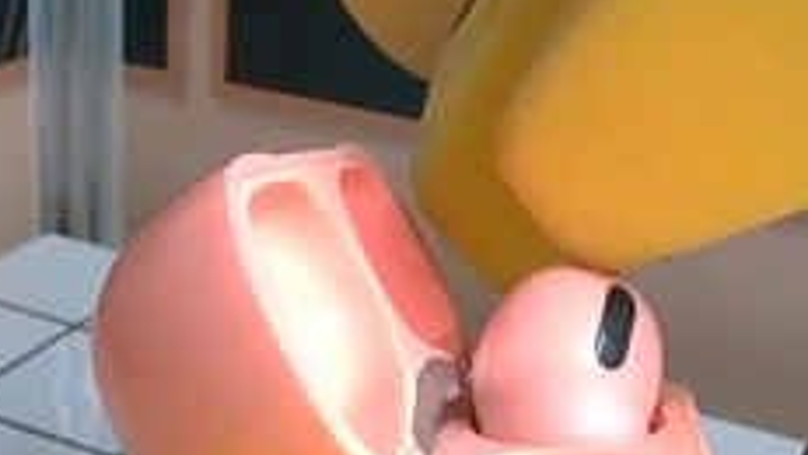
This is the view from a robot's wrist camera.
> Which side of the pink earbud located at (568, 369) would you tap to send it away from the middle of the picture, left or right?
left
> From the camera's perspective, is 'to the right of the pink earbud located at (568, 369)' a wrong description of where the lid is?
yes
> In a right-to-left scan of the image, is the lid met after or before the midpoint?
after
